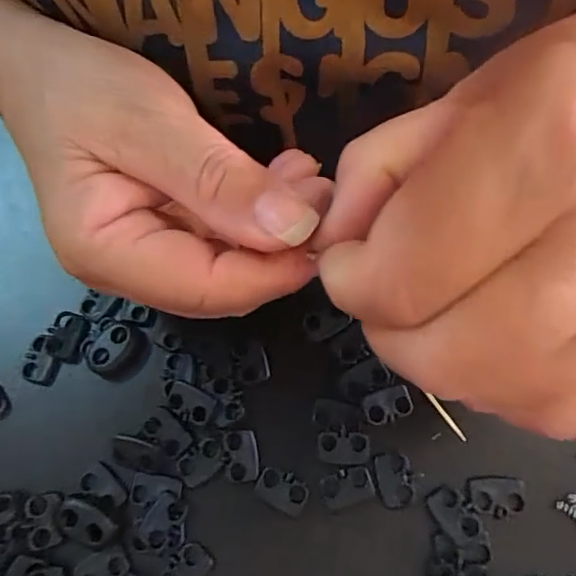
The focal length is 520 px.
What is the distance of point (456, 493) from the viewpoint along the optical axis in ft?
0.575

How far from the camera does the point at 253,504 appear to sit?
0.177 m

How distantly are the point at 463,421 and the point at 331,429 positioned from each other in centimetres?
4.7

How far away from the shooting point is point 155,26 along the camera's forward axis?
170 millimetres

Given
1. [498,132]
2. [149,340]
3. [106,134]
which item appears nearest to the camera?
[498,132]

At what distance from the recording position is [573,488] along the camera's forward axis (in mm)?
177

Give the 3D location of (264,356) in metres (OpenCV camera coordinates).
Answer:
(-0.009, 0.025, 0.193)

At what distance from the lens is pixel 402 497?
0.176 meters

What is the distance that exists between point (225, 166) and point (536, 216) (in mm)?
77

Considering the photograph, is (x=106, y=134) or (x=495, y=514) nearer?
(x=106, y=134)

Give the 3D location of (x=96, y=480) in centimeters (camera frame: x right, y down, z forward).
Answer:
(-6.8, 6.8, 18.1)

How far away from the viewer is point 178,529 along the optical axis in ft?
0.565

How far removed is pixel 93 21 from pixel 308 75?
2.99 inches

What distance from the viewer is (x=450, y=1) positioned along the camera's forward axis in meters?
0.158

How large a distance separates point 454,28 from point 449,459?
5.57 inches

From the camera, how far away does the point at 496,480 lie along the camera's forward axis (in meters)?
0.178

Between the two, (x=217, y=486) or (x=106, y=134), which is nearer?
(x=106, y=134)

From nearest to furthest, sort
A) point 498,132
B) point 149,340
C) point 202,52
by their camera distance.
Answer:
point 498,132, point 202,52, point 149,340

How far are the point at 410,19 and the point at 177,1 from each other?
0.244 ft

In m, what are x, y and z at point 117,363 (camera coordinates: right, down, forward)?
(-0.064, 0.028, 0.191)

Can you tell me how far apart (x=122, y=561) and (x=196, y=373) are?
0.066 m

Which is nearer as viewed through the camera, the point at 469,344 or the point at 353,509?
the point at 469,344

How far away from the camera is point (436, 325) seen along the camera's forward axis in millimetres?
107
